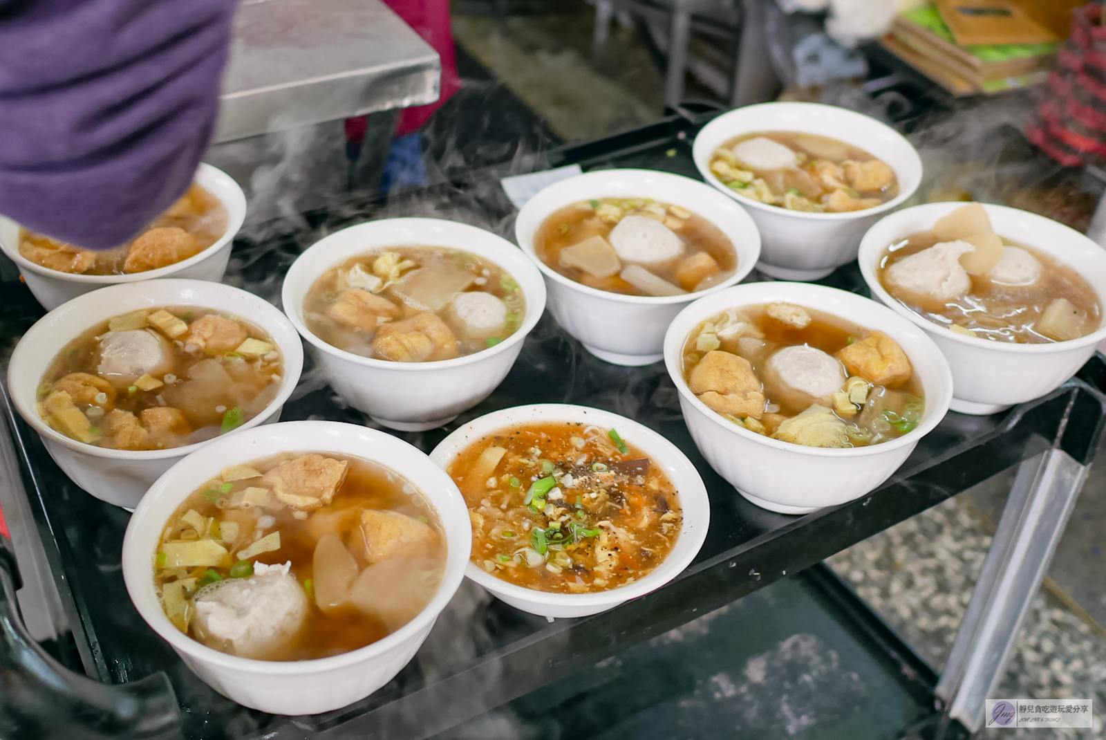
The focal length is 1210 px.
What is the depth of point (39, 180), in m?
0.413
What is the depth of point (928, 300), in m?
0.729
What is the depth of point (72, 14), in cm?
39.3
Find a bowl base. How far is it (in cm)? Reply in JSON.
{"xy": [413, 424], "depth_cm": 66.5}
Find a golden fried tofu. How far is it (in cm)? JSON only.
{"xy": [305, 480], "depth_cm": 57.6}
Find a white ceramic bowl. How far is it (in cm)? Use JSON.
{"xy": [296, 673], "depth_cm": 48.7}
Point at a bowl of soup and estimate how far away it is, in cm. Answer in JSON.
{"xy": [298, 561], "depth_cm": 55.5}
